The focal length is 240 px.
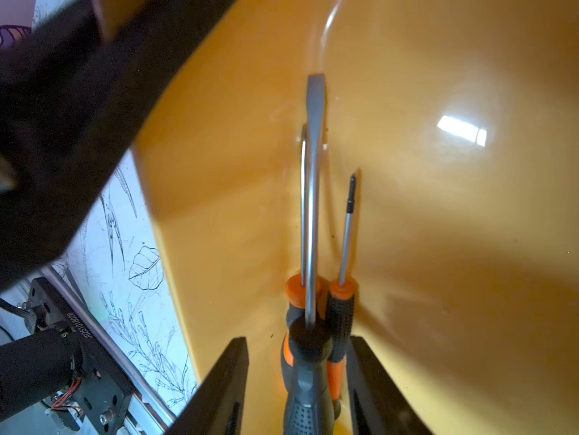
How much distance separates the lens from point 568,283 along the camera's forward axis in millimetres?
70

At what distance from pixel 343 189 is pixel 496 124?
5.4 centimetres

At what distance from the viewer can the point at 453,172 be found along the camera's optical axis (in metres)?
0.076

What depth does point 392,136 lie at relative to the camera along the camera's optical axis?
0.275 ft

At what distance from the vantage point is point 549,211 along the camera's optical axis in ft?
0.220

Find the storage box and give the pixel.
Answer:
(481, 264)

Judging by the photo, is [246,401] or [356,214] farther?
[246,401]

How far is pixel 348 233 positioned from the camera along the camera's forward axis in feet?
0.365

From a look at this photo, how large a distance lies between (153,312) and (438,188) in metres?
0.257

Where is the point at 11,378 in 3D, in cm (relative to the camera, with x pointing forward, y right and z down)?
(23.5, -25.7, 13.9)

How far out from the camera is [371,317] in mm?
119

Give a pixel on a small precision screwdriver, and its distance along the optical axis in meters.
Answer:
(346,233), 0.112 meters

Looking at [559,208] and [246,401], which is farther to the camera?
[246,401]

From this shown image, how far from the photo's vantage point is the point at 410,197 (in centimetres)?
8.7

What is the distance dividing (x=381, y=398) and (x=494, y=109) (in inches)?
3.19

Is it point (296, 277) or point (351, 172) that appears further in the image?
point (296, 277)

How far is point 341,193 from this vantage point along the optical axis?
0.108 m

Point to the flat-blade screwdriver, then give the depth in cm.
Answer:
(316, 189), 10.6 cm

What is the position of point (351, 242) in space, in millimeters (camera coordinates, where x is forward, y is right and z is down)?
(114, 29, 11)

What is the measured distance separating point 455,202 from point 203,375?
0.119m
